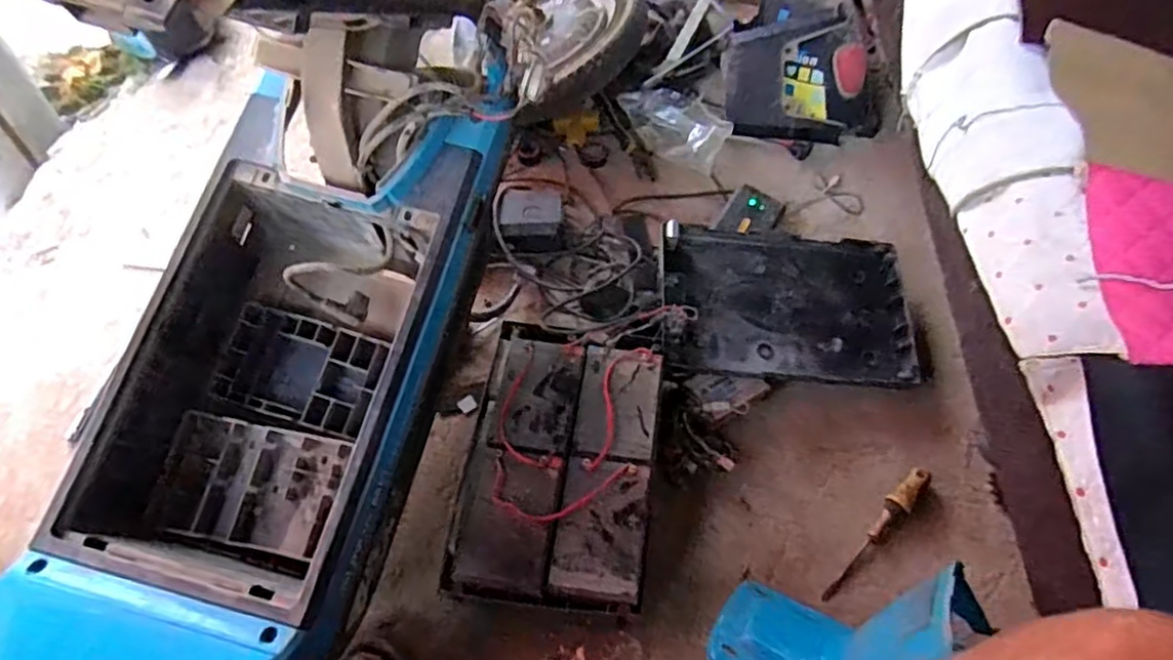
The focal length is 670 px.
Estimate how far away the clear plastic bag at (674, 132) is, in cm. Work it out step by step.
Edge pixels: (617, 97), (724, 142)
Physical size across the line of sight: about 20.3 cm
Apparent size = sqrt((724 - 617)^2 + (142 - 97)^2) = 116 px
Distance from the camera = focal length * physical size / apparent size = 670 * 20.3 / 116 = 117.2 cm
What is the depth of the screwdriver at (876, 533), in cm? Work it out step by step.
Edge pixels: (931, 476), (820, 597)
Physical size across the line of sight: about 19.8 cm
Apparent size = sqrt((931 - 820)^2 + (597 - 476)^2) = 164 px
Distance from the camera = focal length * physical size / apparent size = 670 * 19.8 / 164 = 80.9 cm
